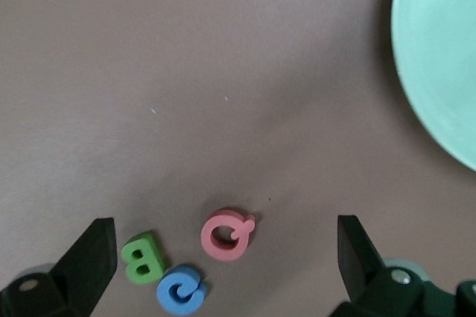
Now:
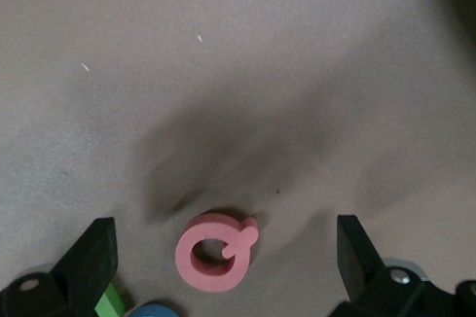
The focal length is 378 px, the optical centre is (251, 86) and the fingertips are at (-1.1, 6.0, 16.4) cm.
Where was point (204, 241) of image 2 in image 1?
[220, 227]
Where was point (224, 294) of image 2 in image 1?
[231, 263]
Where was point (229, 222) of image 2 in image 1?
[236, 216]
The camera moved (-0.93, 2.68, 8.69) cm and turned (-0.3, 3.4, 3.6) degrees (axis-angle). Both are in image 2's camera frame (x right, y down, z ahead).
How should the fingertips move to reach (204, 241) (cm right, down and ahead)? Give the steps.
Same point in image 1: (220, 227)
Lens distortion: small
Without the rotation = (220, 227) rotated by (0.3, -3.4, -3.6) degrees = (206, 228)
Parallax in y = 228 - 241 = -13 px
Pixels from centre = 228 - 86 = 142 px
Depth = (focal length × move down - pixels from centre × move ahead) / parallax = (378 × 2.68 - 142 × 8.69) / (-13) = (1013.04 - 1233.98) / (-13) = -220.94 / (-13) = 17.0 cm
Right of the camera = (x - centre x) × depth / focal length = (204 - 251) × 17.0 / 378 = -2.1 cm
Down from the camera = (y - centre y) × depth / focal length = (241 - 86) × 17.0 / 378 = 7.0 cm
Offset = (right, down, depth) - fingertips = (-2.1, 7.0, 17.0) - (-1.1, 6.0, 16.4) = (-1.0, 1.0, 0.6) cm
Between the fingers? maybe
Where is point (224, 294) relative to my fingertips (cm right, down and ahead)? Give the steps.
Same point in image 1: (231, 263)
Lens distortion: small
Without the rotation = (231, 263) rotated by (0.3, -3.4, -3.6) degrees = (220, 263)
Parallax in y = 263 - 294 = -31 px
Pixels from centre = 263 - 86 = 177 px
Depth = (focal length × move down - pixels from centre × move ahead) / parallax = (378 × 2.68 - 177 × 8.69) / (-31) = (1013.04 - 1538.13) / (-31) = -525.09 / (-31) = 16.9 cm
Right of the camera = (x - centre x) × depth / focal length = (224 - 251) × 16.9 / 378 = -1.2 cm
Down from the camera = (y - centre y) × depth / focal length = (294 - 86) × 16.9 / 378 = 9.3 cm
Offset = (right, down, depth) - fingertips = (-1.2, 9.3, 16.9) - (-1.1, 6.0, 16.4) = (-0.1, 3.3, 0.5) cm
Between the fingers? no
